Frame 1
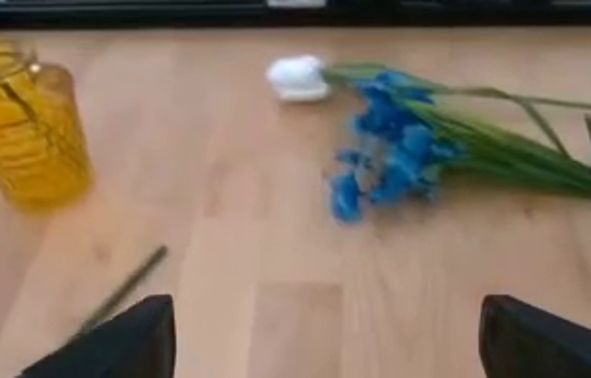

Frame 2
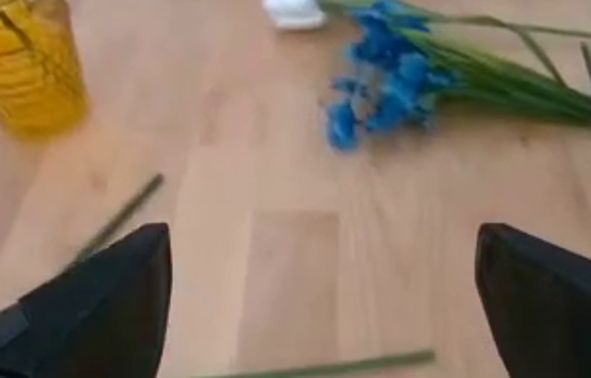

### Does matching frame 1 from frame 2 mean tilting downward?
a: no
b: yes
a

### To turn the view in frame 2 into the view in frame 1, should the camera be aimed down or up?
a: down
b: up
b

